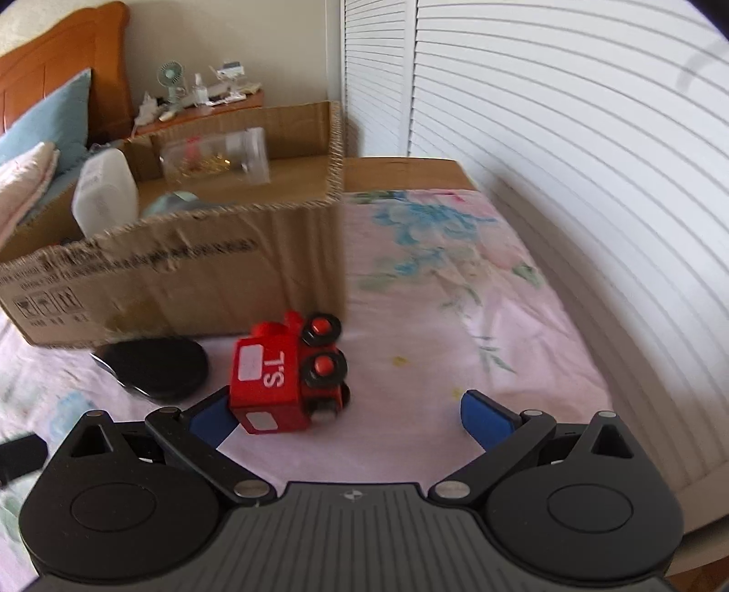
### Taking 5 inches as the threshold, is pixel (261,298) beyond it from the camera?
Yes

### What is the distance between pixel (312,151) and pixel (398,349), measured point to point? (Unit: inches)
10.3 inches

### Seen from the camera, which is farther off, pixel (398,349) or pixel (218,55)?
Pixel (218,55)

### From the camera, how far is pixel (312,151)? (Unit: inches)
13.3 inches

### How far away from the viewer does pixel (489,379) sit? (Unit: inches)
6.2 inches

